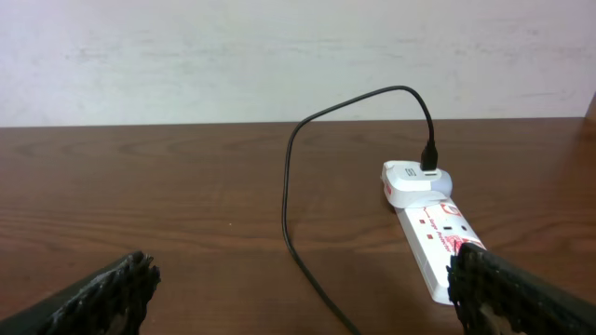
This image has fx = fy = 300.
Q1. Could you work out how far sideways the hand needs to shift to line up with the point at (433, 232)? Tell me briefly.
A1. Just about 13.6 cm right.

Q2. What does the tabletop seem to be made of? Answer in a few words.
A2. Brown wood or wood-look laminate

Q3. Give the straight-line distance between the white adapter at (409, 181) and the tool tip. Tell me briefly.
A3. Something like 26.6 cm.

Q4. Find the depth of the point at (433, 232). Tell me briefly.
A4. Depth: 29.8 cm.

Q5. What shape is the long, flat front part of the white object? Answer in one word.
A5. Rectangular

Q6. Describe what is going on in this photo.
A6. A white device with red markings lies on a brown tabletop, with a black cable plugged into its far end. The cable arches up and over to the left, then runs down toward the camera. Dark gripper fingers show at the bottom corners, and a plain pale wall is behind the table.

